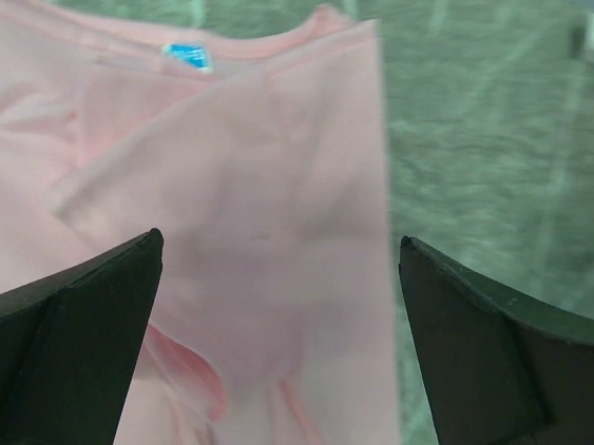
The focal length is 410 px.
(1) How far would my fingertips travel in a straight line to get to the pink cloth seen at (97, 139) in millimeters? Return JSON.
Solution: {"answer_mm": 125}
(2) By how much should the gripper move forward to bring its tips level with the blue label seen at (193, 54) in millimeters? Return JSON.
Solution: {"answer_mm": 127}
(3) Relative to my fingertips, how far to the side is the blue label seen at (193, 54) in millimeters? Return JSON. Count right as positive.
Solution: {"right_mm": -54}
